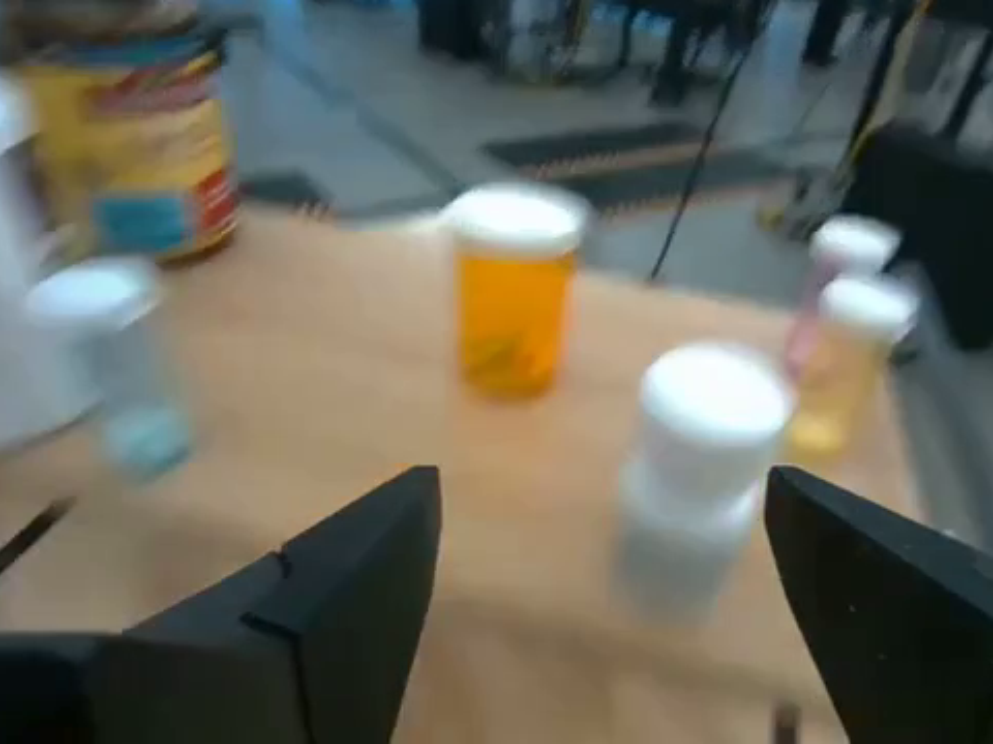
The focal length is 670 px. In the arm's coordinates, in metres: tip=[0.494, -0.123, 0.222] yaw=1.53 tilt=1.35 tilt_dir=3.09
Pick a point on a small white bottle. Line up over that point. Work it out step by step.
Small white bottle: pixel (702, 472)
Going straight down, the gripper lands: below the picture
Error right in the picture ≈ 0.027 m
Error up in the picture ≈ 0.035 m
Picture right, in the arm's axes = (cos(yaw), sin(yaw)) = (cos(1.53), sin(1.53)) = (0.041, 0.999)
Picture up, in the arm's axes = (-sin(yaw), cos(yaw)) = (-0.999, 0.041)
Move = error right × picture right + error up × picture up = 0.027 × (0.041, 0.999) + 0.035 × (-0.999, 0.041) = (-0.034, 0.028) m
Goal = tip + move = (0.494, -0.123) + (-0.034, 0.028) = (0.460, -0.095) m
Length of the move = √((-0.034)² + 0.028²) = 0.044 m
Lined up already (within 0.02 m)? 0.044 ≥ 0.02, so no
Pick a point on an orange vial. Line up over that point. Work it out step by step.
Orange vial: pixel (514, 290)
Going straight down, the gripper lands: below the picture
Error right in the picture ≈ -0.021 m
Error up in the picture ≈ 0.116 m
Picture right, in the arm's axes = (cos(yaw), sin(yaw)) = (cos(1.53), sin(1.53)) = (0.041, 0.999)
Picture up, in the arm's axes = (-sin(yaw), cos(yaw)) = (-0.999, 0.041)
Move = error right × picture right + error up × picture up = -0.021 × (0.041, 0.999) + 0.116 × (-0.999, 0.041) = (-0.117, -0.016) m
Goal = tip + move = (0.494, -0.123) + (-0.117, -0.016) = (0.377, -0.139) m
Length of the move = √((-0.117)² + (-0.016)²) = 0.118 m
Lined up already (within 0.02 m)? 0.118 ≥ 0.02, so no
